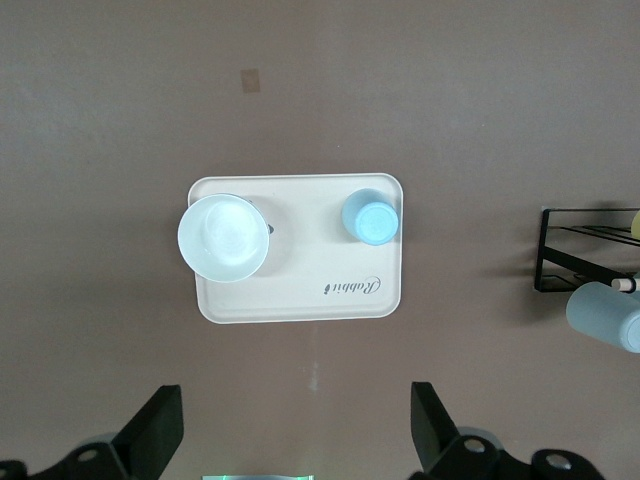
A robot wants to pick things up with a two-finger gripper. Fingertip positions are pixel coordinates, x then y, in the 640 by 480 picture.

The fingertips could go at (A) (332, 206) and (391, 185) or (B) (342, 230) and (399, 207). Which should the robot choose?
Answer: B

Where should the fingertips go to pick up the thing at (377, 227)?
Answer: [[349, 242], [392, 197]]

